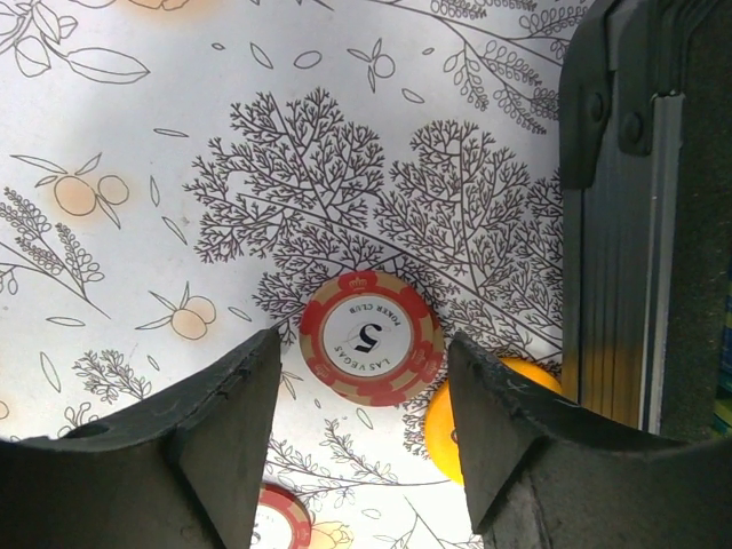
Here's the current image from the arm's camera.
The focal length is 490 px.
The spot at pixel <300, 288> is how far from the camera, in mm?
Answer:
147
The spot at pixel <277, 480> is how far from the camera, in mm?
Answer:
166
The spot at pixel <670, 206> is how far from the camera, in mm?
Answer:
91
The spot at pixel <29, 106> is how far from the camera, in mm?
Answer:
130
